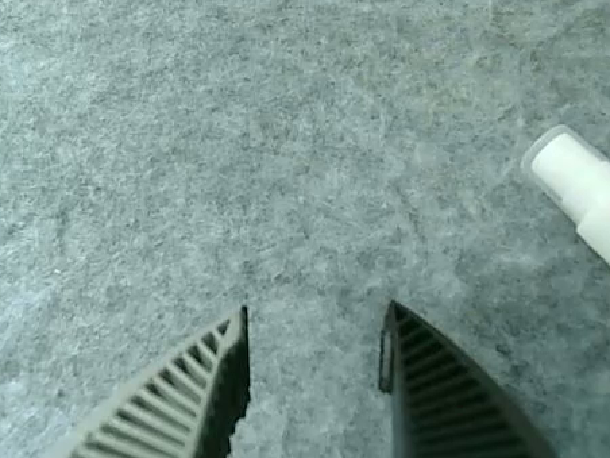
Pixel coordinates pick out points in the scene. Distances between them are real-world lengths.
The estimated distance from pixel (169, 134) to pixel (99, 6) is 5.6cm.
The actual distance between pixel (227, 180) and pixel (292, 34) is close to 5.0cm.
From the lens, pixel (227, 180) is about 18.2cm away.
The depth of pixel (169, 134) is 18.9cm.
